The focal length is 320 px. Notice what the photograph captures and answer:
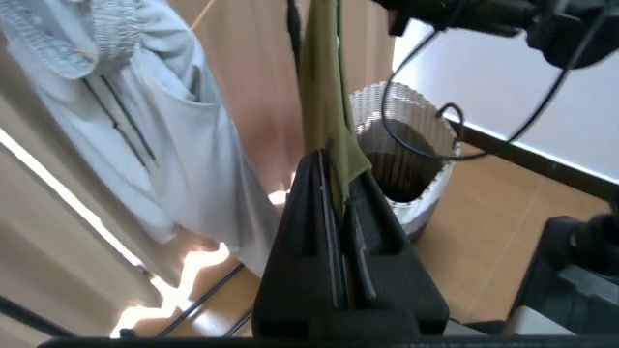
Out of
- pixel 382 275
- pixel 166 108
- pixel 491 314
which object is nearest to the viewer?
pixel 382 275

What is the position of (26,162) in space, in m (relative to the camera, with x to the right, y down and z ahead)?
(-0.514, -0.018, 0.564)

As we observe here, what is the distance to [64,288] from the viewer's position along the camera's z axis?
2.481ft

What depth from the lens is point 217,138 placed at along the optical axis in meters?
0.419

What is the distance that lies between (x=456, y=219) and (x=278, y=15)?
37.58 inches

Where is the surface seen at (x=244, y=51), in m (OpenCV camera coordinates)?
(-0.155, -0.289, 0.746)

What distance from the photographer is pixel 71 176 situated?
631mm

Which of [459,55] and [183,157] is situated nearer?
[183,157]

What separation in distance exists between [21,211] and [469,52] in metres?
1.463

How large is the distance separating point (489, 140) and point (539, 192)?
0.298 m

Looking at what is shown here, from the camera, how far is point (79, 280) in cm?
77.9

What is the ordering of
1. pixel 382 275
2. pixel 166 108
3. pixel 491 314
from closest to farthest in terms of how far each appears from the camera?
pixel 382 275
pixel 166 108
pixel 491 314

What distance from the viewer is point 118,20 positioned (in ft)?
1.088

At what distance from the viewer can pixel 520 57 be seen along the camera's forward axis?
3.755 feet

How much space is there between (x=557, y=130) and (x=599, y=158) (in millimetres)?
179

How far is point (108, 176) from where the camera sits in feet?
2.200

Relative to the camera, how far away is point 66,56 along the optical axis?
16.61 inches

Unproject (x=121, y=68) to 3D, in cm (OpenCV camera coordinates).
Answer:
(-23.7, -13.3, 39.3)

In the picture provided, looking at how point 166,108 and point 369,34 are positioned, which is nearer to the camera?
point 166,108

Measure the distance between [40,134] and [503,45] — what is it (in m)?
1.401

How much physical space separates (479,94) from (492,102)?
6.6 centimetres

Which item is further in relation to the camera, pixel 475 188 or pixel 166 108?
pixel 475 188

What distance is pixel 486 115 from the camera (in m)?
1.376
